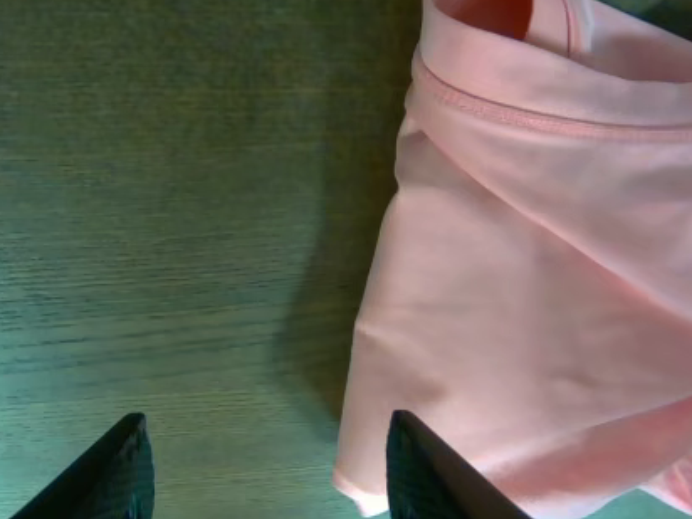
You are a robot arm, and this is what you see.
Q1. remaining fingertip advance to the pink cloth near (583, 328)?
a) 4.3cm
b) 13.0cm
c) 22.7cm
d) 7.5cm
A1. d

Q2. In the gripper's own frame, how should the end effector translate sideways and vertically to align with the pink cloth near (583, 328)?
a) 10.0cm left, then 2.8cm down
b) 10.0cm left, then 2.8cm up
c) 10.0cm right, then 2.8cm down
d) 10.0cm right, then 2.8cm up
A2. c

